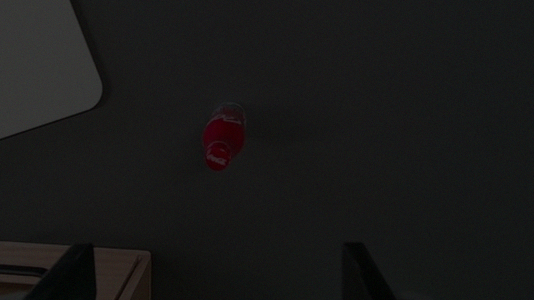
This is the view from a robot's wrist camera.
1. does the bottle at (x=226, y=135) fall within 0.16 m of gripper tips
No.
